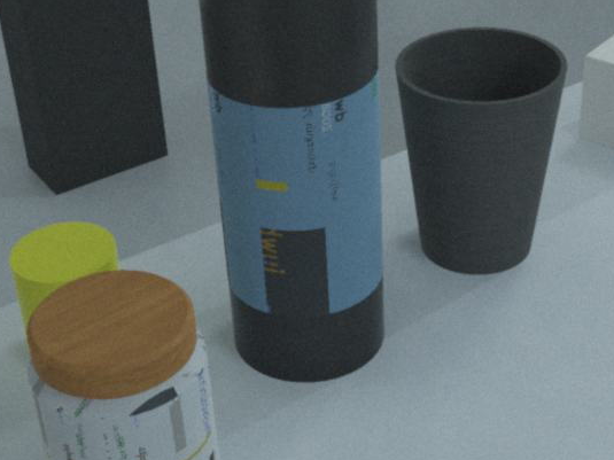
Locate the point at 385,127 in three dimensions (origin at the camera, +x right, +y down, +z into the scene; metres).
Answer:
(0.129, -0.168, 2.122)

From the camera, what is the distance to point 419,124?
25.16 inches

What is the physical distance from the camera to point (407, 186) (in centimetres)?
76.0

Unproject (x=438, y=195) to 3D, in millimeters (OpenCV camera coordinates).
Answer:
(67, -18, 659)

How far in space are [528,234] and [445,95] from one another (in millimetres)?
87

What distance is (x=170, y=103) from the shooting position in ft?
7.319

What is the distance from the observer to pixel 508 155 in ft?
2.079

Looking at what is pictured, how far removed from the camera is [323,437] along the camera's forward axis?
1.923 feet

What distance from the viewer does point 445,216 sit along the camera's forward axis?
2.181 ft

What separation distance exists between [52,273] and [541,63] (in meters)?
0.272

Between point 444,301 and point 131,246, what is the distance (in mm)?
1249

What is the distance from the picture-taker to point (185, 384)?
0.456m

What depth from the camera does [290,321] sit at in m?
0.598

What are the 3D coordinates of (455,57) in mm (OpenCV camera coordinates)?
(79, -92, 686)

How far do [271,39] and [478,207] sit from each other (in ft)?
0.595

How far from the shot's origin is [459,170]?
25.22 inches
